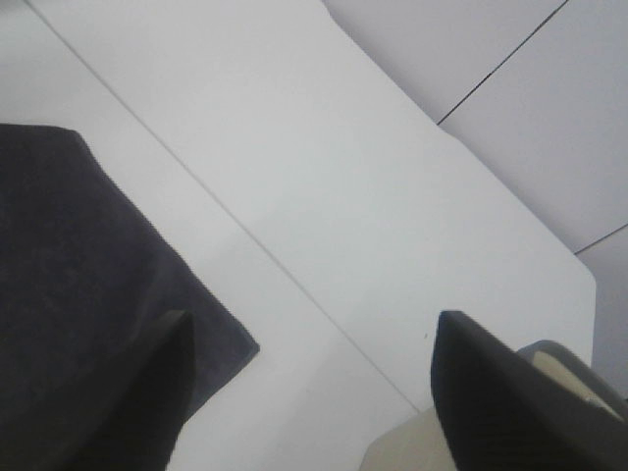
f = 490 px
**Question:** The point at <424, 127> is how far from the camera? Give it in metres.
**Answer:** 0.910

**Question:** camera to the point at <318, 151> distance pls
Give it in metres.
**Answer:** 0.710

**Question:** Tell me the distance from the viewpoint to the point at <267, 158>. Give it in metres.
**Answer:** 0.643

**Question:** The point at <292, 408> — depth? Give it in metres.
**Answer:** 0.477

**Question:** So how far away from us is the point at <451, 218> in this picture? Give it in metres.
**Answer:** 0.797

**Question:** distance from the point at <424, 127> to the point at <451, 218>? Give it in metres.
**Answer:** 0.205

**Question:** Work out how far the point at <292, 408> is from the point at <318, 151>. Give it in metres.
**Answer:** 0.366

